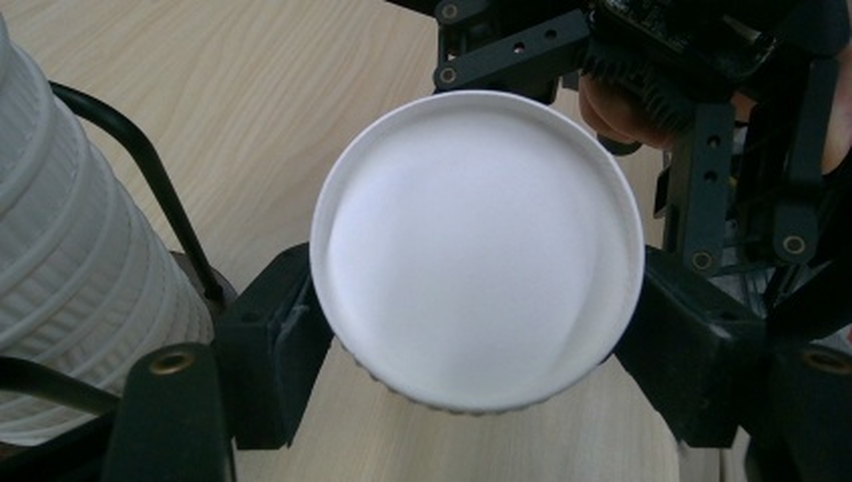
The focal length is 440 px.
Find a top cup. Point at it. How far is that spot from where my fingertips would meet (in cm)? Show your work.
Where the fingertips would meet: pixel (463, 269), depth ≈ 11.4 cm
Top cup: pixel (477, 258), depth ≈ 7.8 cm
Ahead = object depth - fingertip depth = 7.8 - 11.4 = -3.6 cm
Right of the fingertips ≈ -0.1 cm
Down from the fingertips ≈ -0.4 cm
Total distance = √(ahead² + right² + down²) = √((-3.6)² + (-0.1)² + (-0.4)²) = 3.6 cm
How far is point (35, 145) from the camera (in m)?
0.086
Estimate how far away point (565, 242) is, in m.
0.077
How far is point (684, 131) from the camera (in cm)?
12.5
